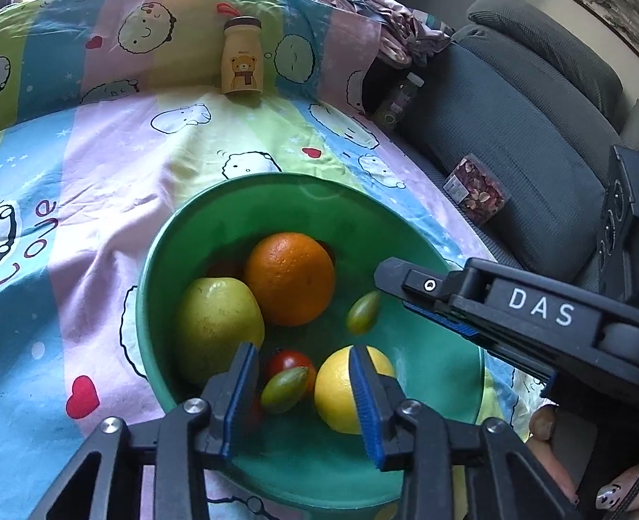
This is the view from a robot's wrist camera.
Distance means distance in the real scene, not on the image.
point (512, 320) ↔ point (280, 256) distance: 13.8 cm.
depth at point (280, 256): 17.8 cm.
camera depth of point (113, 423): 5.7 cm.
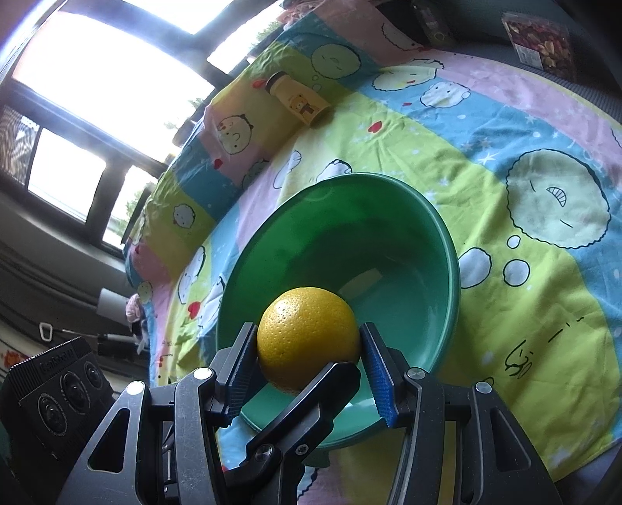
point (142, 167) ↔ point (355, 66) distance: 115.3 cm.
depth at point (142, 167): 99.9 cm.
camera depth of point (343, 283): 23.2 cm.
